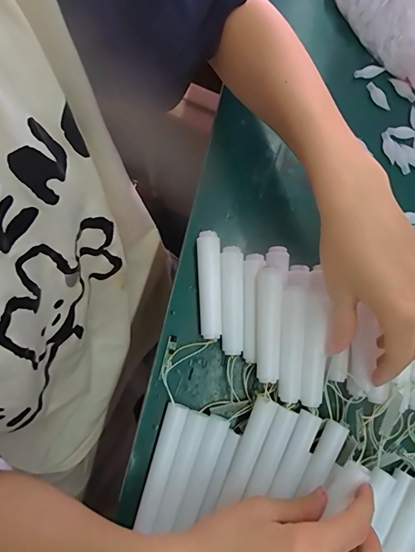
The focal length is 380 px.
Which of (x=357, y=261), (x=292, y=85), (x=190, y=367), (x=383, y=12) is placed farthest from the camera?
(x=383, y=12)

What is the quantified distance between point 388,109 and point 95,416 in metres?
0.49

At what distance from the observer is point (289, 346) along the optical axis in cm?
29.9

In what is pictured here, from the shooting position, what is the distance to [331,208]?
24.7 cm

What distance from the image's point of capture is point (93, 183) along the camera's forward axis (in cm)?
30.5

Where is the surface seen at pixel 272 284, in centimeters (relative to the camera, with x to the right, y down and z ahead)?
(5.2, 0.7, 30.4)

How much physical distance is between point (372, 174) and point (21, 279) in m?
0.25

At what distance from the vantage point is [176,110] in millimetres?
715

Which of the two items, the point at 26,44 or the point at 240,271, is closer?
the point at 26,44

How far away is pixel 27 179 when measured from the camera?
232 millimetres

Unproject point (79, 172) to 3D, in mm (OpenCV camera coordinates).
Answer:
(-94, -76, 280)

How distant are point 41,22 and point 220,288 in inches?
8.38

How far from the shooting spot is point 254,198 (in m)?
0.36

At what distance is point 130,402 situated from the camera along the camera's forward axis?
22.03 inches

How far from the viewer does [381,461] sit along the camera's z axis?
0.29 meters

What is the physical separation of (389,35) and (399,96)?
0.196 ft

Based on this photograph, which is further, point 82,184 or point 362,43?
point 362,43

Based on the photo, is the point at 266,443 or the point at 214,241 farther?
the point at 214,241

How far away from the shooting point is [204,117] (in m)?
0.74

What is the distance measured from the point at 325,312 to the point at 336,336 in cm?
2.0

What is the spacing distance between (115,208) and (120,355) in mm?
212

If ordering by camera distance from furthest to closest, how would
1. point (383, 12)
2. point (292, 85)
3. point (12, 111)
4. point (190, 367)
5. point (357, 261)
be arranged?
point (383, 12) → point (190, 367) → point (292, 85) → point (357, 261) → point (12, 111)

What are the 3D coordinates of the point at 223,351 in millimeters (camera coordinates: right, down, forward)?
(13, 62, 314)
